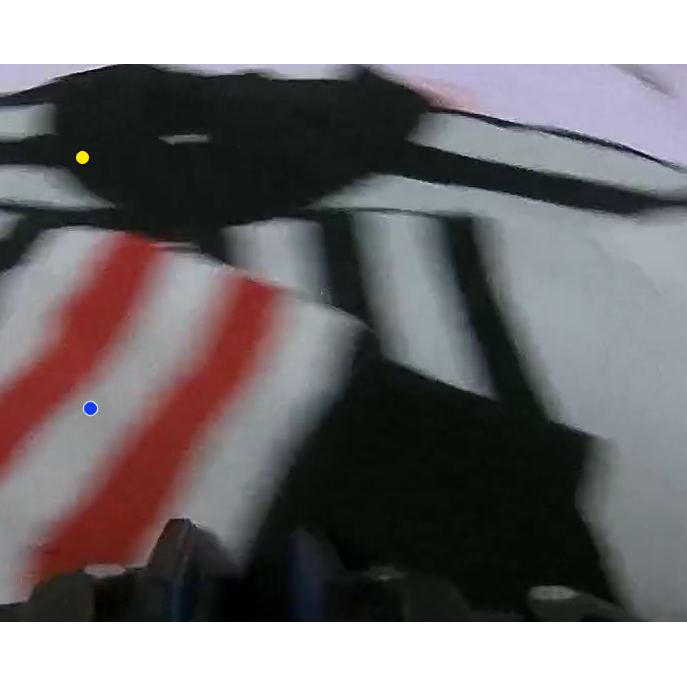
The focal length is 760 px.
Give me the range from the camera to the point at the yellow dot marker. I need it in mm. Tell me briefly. Around 263 mm.
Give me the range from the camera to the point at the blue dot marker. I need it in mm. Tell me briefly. 182 mm, roughly.
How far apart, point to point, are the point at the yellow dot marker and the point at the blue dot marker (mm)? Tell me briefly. Estimated: 123 mm.
